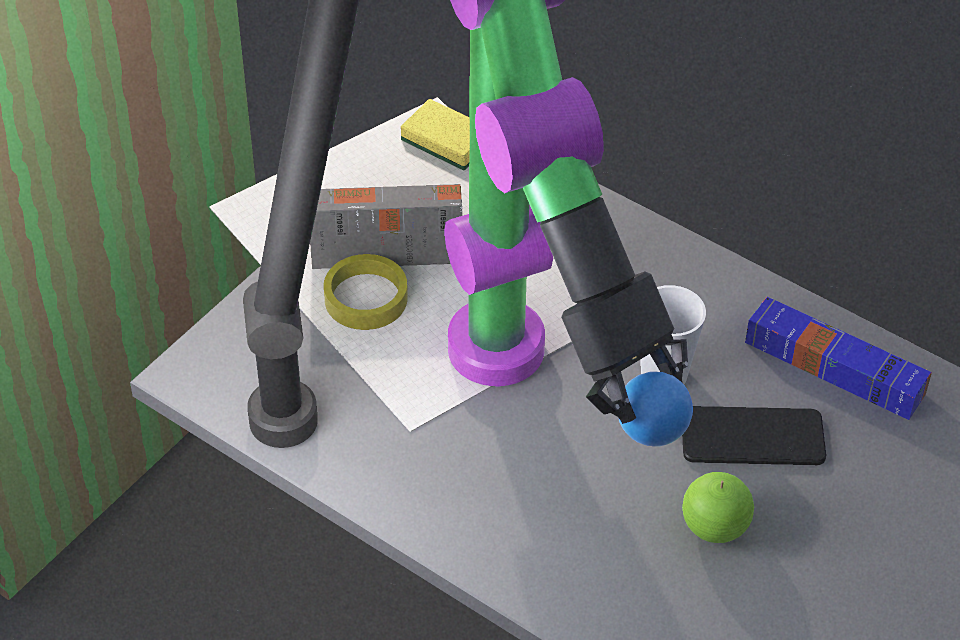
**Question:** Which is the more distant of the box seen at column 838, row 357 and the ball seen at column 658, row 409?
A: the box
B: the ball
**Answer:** A

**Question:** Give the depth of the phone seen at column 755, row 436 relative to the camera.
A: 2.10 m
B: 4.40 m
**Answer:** A

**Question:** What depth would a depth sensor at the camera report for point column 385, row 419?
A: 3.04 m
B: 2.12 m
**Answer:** B

